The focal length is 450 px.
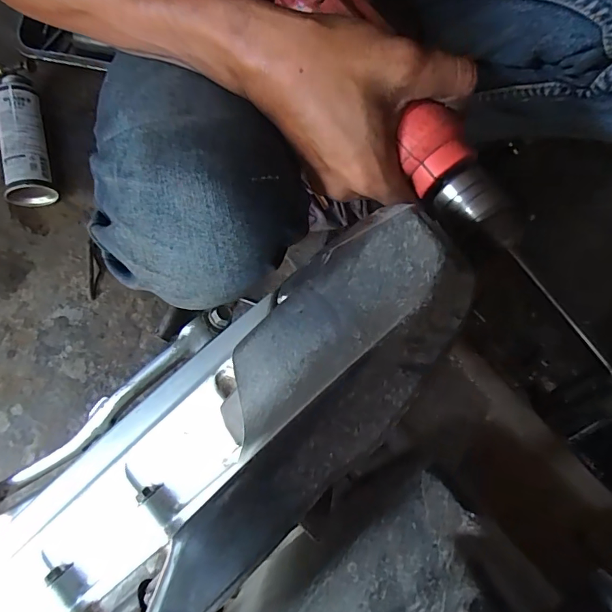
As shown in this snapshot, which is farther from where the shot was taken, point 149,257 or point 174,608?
point 149,257

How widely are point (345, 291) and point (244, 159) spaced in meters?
0.100

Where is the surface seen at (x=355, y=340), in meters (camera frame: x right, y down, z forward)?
(0.018, 0.013, 0.170)

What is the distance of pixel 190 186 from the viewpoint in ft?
0.738

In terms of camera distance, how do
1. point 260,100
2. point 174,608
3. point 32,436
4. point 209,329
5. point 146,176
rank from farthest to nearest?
point 32,436, point 209,329, point 260,100, point 146,176, point 174,608

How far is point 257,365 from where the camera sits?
190mm

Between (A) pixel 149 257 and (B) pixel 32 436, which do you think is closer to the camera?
(A) pixel 149 257

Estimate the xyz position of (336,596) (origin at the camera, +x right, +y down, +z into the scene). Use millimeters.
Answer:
(7, 67, 107)

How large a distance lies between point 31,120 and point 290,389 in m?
0.645

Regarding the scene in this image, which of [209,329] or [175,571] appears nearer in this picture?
[175,571]

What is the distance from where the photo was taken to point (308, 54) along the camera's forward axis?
8.86 inches

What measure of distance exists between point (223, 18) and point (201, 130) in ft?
0.195

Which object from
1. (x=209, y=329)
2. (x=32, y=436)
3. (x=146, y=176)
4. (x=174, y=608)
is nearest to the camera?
(x=174, y=608)

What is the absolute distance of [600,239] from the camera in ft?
1.222

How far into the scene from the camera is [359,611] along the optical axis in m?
0.103

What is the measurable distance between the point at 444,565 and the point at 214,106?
24.1 centimetres

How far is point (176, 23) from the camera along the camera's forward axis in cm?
24.6

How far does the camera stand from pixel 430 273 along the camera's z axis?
6.96 inches

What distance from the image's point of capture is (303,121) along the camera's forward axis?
0.241 meters

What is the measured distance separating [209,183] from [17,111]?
21.99 inches

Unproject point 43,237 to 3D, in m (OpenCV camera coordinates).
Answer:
(-0.384, -0.101, 0.643)

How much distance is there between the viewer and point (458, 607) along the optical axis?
86 mm

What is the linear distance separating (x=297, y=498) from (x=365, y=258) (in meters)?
0.113
